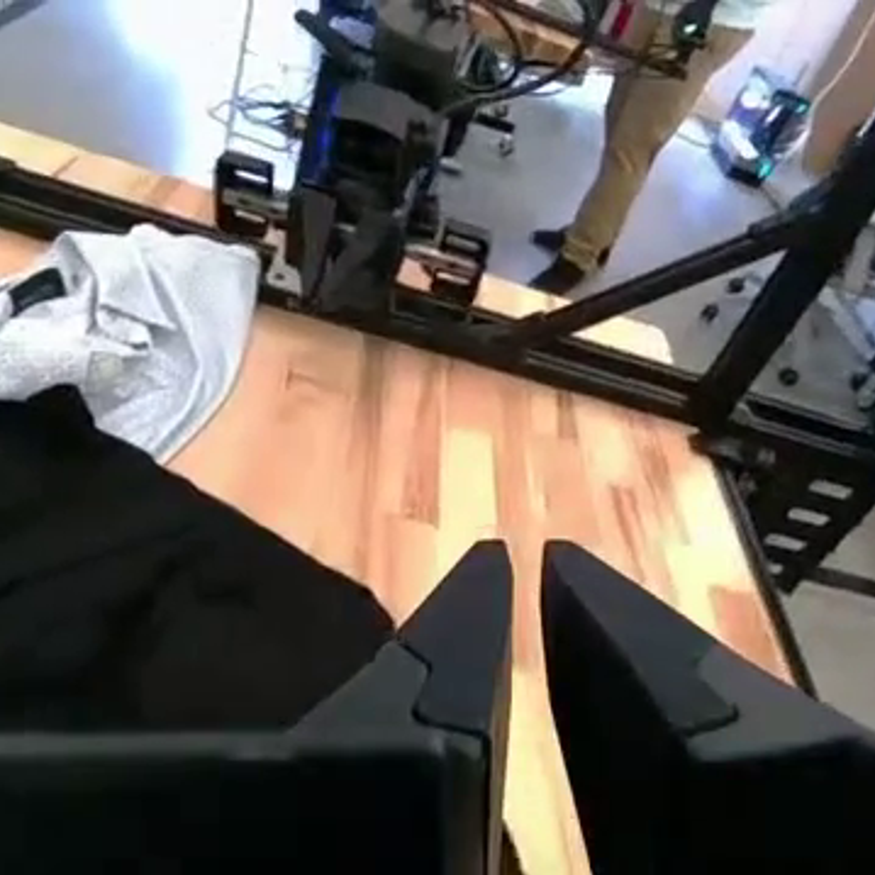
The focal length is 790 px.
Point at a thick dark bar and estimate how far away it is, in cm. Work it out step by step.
Pixel: (673, 279)
Opposite edges: (508, 342), (808, 224)
Span in pixels = √((808 - 508)² + (342 - 224)²) = 322 px
Real span ≈ 27.7 cm
Depth = focal length × real span / span in pixels = 790 × 27.7 / 322 = 68.0 cm
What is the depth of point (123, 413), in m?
0.525
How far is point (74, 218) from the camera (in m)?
0.686
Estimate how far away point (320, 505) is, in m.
0.552
